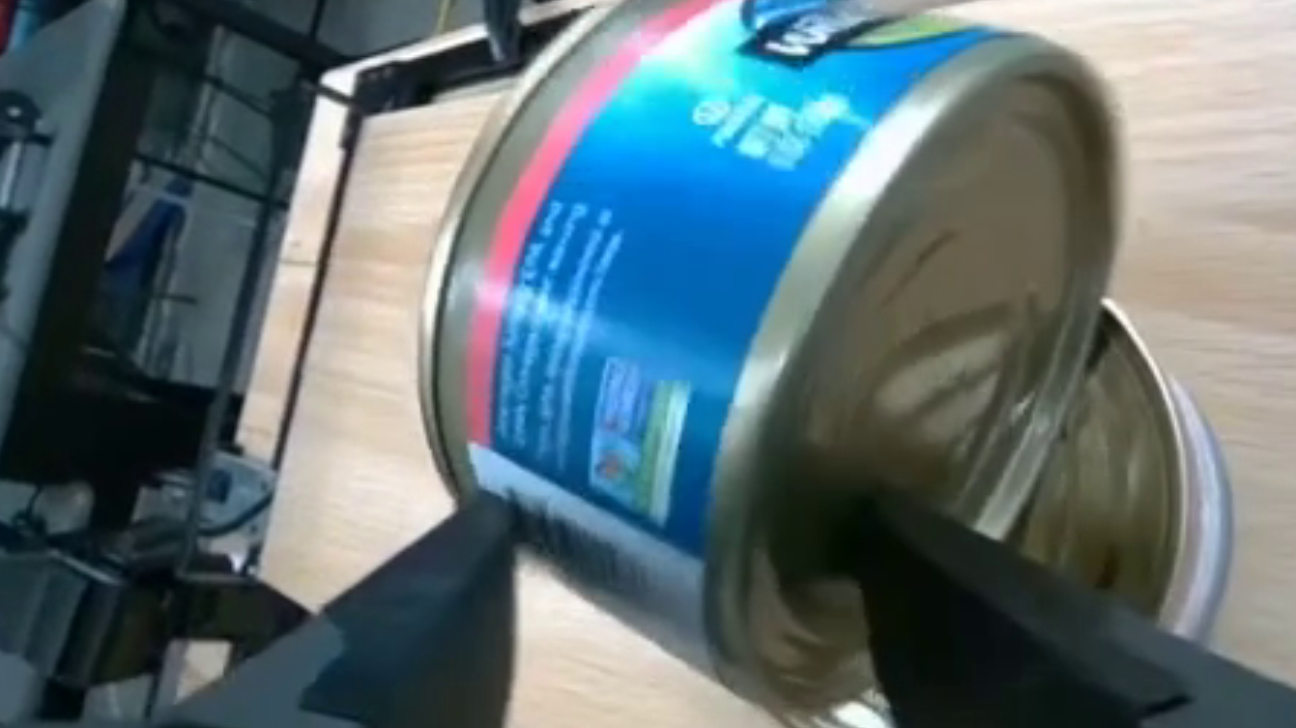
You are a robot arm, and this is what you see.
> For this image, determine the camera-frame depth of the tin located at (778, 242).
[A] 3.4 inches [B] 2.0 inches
A
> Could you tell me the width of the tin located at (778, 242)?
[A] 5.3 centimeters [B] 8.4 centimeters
B
